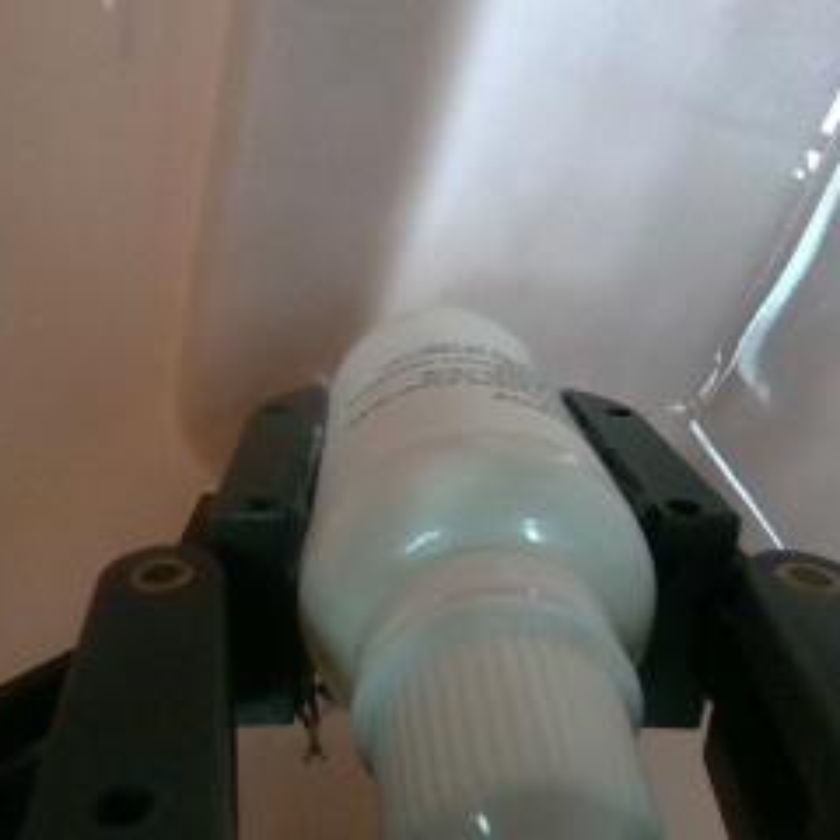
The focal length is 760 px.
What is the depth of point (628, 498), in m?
0.08
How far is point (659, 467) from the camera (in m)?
0.08
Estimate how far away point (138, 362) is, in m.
0.14
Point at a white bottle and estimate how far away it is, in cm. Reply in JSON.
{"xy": [474, 596], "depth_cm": 6.3}
